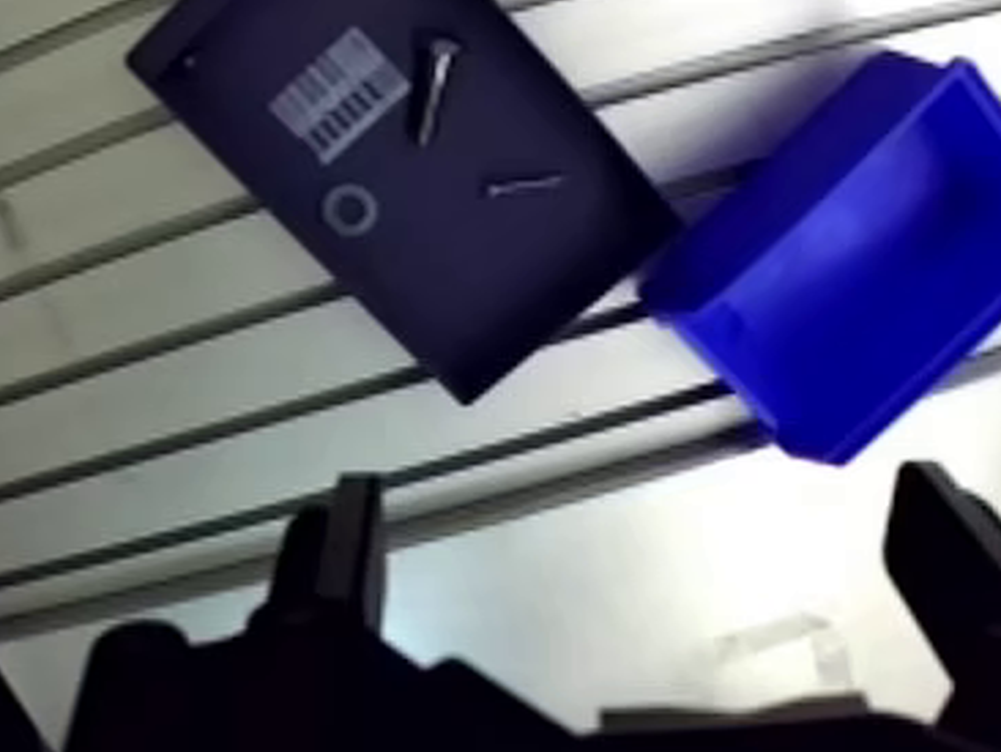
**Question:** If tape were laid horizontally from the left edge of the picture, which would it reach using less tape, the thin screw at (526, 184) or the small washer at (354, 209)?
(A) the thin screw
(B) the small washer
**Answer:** (B)

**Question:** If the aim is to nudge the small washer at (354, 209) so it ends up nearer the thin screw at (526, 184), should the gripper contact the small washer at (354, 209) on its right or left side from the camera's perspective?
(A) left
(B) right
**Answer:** (A)

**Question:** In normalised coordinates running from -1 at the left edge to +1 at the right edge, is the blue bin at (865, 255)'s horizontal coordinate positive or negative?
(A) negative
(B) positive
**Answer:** (B)

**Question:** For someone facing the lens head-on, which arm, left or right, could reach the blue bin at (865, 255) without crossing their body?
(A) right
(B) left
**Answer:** (B)

